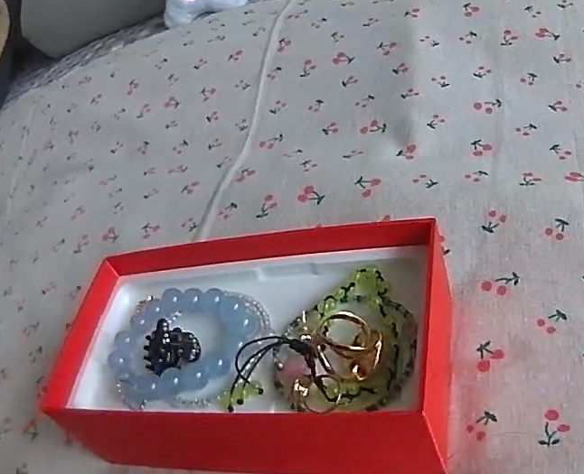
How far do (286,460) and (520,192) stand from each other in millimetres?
181

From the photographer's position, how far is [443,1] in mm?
414

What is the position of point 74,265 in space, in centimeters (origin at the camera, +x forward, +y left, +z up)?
(38.8, 16.1, -1.5)

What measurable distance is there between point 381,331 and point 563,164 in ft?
0.551

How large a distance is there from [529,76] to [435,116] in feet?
0.252

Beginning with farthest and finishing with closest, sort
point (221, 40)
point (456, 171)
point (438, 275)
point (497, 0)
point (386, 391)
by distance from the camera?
1. point (221, 40)
2. point (497, 0)
3. point (456, 171)
4. point (438, 275)
5. point (386, 391)

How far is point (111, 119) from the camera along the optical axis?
49.7 centimetres

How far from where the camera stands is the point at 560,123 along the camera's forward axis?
12.65 inches

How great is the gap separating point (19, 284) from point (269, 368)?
0.281 m

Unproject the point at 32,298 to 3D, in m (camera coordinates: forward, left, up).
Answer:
(0.389, 0.199, -0.037)

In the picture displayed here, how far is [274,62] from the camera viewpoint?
1.471 ft

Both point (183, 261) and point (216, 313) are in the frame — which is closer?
point (216, 313)

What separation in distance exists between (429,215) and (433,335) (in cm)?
11.0

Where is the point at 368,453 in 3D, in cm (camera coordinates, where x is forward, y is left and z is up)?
(19.2, -2.6, -7.9)

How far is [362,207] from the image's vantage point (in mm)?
309

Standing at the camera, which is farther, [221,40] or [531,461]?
[221,40]

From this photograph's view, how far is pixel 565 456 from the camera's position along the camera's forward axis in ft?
0.587

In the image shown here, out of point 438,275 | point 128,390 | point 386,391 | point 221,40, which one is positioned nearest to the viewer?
point 386,391

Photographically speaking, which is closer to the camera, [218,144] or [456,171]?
[456,171]

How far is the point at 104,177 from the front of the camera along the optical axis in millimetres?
467

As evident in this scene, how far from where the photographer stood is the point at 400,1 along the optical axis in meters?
0.430

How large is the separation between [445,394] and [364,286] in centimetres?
5.7

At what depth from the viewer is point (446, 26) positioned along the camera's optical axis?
39.6 cm
